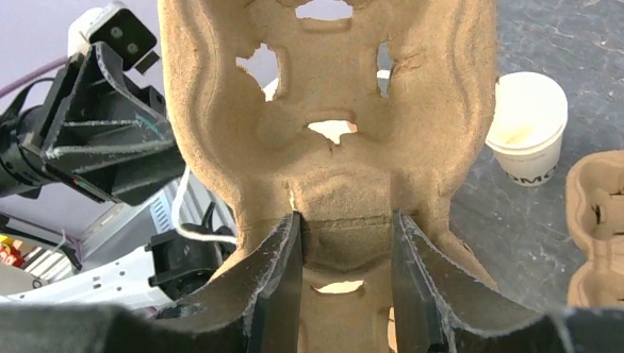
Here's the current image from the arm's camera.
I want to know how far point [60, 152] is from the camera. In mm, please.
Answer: approximately 293 mm
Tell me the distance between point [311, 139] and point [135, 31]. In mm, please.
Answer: approximately 269 mm
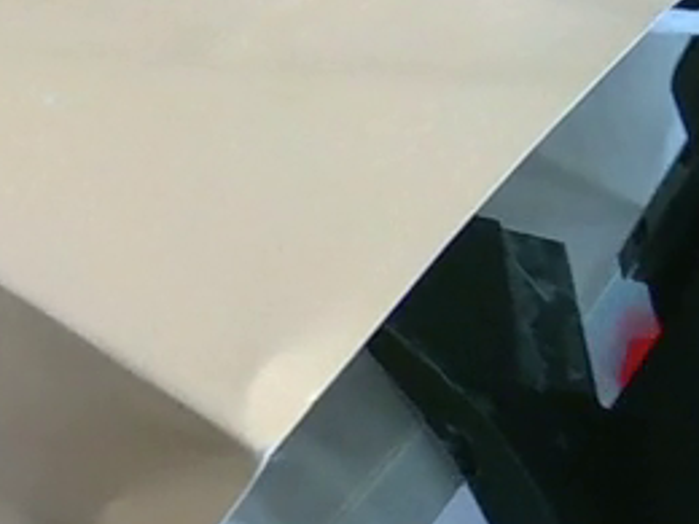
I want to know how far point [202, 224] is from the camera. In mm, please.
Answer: approximately 116 mm
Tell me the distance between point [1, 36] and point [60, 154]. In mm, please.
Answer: approximately 17 mm
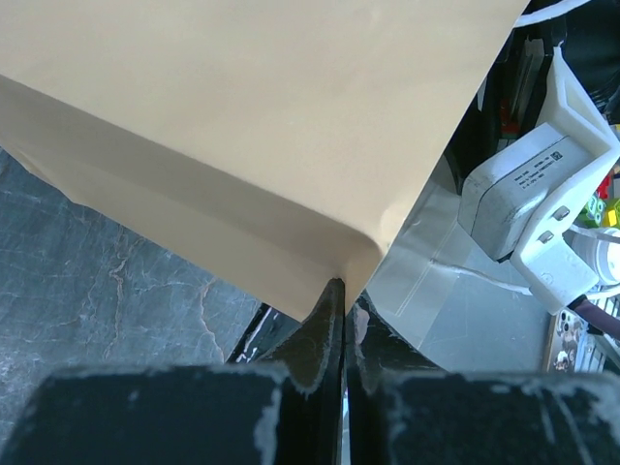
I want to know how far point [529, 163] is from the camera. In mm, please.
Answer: approximately 139 mm
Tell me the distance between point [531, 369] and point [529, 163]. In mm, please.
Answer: approximately 537 mm
